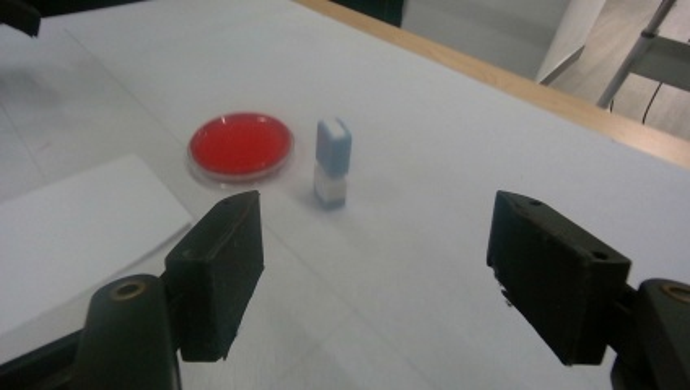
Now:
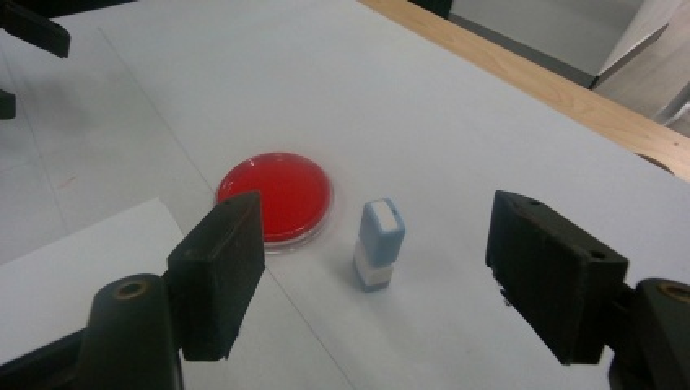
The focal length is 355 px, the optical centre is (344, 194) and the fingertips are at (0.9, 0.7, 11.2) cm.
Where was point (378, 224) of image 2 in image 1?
[329, 133]
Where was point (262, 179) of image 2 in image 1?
[230, 133]
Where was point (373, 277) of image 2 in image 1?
[330, 191]
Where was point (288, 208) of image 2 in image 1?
[253, 153]
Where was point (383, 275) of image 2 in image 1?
[339, 191]
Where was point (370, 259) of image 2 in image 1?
[326, 171]
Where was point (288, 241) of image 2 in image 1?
[253, 175]
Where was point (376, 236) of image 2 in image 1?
[329, 144]
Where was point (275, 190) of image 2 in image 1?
[242, 140]
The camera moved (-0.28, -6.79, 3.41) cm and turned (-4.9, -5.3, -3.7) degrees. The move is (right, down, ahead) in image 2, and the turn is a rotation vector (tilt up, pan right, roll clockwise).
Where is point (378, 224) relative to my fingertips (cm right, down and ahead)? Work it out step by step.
Match in image 1: (329, 133)
Lens distortion: small
With the camera's turn undone = (329, 133) rotated by (4.9, 5.3, 3.7) degrees = (367, 101)
Disparity in y = 101 − 224 = -123 px
Pixels from centre = 101 − 194 = -93 px
Depth = (focal length × move down − pixels from centre × move ahead) ÷ disparity = (355 × (-6.79) − (-93) × 3.41) ÷ (-123) = (-2410.45 − (-317.13)) ÷ (-123) = -2093.32 ÷ (-123) = 17.0 cm
Right of the camera = (x − centre x) × depth ÷ focal length = (378 − 344) × 17.0 ÷ 355 = 1.6 cm
Down from the camera = (y − centre y) × depth ÷ focal length = (224 − 194) × 17.0 ÷ 355 = 1.4 cm
Offset = (right, down, depth) − fingertips = (1.6, 1.4, 17.0) − (0.9, 0.7, 11.2) = (0.7, 0.7, 5.8) cm
Between the fingers? no
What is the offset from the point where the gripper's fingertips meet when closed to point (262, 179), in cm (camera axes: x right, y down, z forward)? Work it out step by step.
Match in image 1: (230, 133)
Lens distortion: small
With the camera's turn undone = (230, 133) rotated by (4.9, 5.3, 3.7) degrees = (269, 97)
Disparity in y = 97 − 179 = -82 px
Pixels from centre = 97 − 194 = -97 px
Depth = (focal length × move down − pixels from centre × move ahead) ÷ disparity = (355 × (-6.79) − (-97) × 3.41) ÷ (-82) = (-2410.45 − (-330.77)) ÷ (-82) = -2079.68 ÷ (-82) = 25.4 cm
Right of the camera = (x − centre x) × depth ÷ focal length = (262 − 344) × 25.4 ÷ 355 = -5.9 cm
Down from the camera = (y − centre y) × depth ÷ focal length = (179 − 194) × 25.4 ÷ 355 = -1.1 cm
Offset = (right, down, depth) − fingertips = (-5.9, -1.1, 25.4) − (0.9, 0.7, 11.2) = (-6.8, -1.8, 14.2) cm
Between the fingers? no
